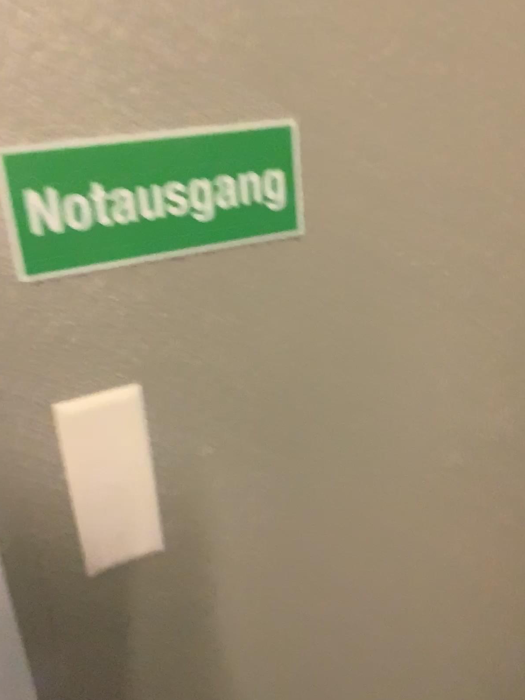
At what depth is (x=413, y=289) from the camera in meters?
0.84

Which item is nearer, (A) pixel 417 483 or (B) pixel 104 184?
(B) pixel 104 184

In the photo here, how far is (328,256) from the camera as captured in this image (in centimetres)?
78

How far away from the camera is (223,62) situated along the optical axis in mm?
672

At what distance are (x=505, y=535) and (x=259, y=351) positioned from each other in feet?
1.69

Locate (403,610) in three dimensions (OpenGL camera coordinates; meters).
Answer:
(0.20, -0.38, -1.00)

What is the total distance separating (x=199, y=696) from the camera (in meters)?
0.89

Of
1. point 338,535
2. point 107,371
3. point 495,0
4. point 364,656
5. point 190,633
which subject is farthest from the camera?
point 364,656

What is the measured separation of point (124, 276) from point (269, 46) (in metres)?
0.27

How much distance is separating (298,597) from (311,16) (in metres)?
0.70

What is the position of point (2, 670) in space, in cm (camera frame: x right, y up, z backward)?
(-27, -33, -73)

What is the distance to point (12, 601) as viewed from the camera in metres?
0.72

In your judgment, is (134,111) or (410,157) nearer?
(134,111)

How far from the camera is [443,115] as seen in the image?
0.78 m

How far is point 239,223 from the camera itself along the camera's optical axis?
73 centimetres

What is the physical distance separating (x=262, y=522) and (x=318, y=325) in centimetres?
25

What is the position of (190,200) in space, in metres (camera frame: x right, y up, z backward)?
(-0.07, 0.15, -0.69)

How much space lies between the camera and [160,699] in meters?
0.86

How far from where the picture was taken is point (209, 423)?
2.57 feet

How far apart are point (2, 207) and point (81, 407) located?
211mm

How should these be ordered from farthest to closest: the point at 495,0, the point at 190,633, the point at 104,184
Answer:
the point at 190,633
the point at 495,0
the point at 104,184

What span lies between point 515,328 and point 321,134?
0.38 m

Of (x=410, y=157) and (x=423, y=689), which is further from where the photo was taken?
(x=423, y=689)
